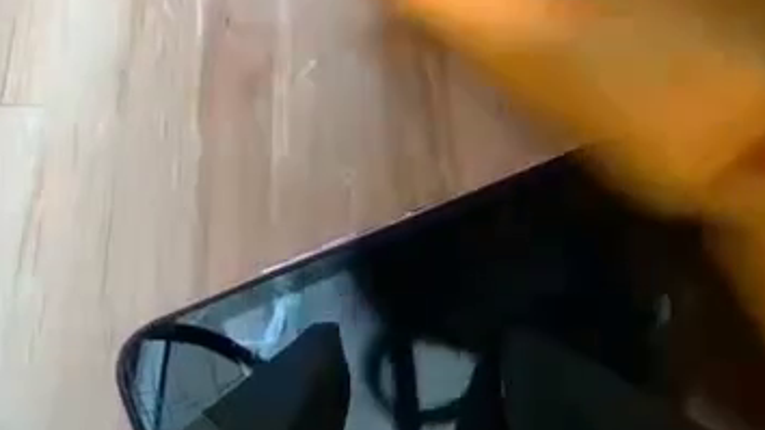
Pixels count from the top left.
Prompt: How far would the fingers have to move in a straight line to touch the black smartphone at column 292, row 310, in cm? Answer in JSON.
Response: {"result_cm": 2.6}

